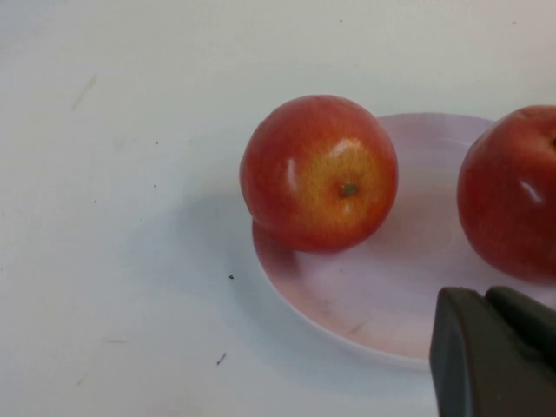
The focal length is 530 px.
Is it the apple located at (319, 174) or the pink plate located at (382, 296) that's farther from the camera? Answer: The pink plate.
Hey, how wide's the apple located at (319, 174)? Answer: Approximately 7.2 cm.
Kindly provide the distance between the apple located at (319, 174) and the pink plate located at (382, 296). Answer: Approximately 8.1 cm.
